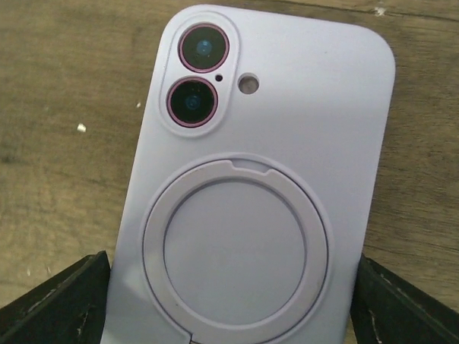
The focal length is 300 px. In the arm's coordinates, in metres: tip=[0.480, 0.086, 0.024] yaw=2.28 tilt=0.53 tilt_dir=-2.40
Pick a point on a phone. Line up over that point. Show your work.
Phone: pixel (248, 206)
Spot straight below the gripper: (235, 276)
Gap right in the picture ≈ 0.003 m
Gap up in the picture ≈ 0.022 m
Picture right, in the arm's axes = (cos(yaw), sin(yaw)) = (cos(2.28), sin(2.28)) = (-0.651, 0.759)
Picture up, in the arm's axes = (-sin(yaw), cos(yaw)) = (-0.759, -0.651)
Move = gap right * picture right + gap up * picture up = 0.003 * (-0.651, 0.759) + 0.022 * (-0.759, -0.651) = (-0.019, -0.012) m
Goal = tip + move = (0.480, 0.086) + (-0.019, -0.012) = (0.461, 0.074) m
Length of the move = sqrt((-0.019)^2 + (-0.012)^2) = 0.022 m
Lined up before the move (within 0.02 m)? 0.022 >= 0.02, so no
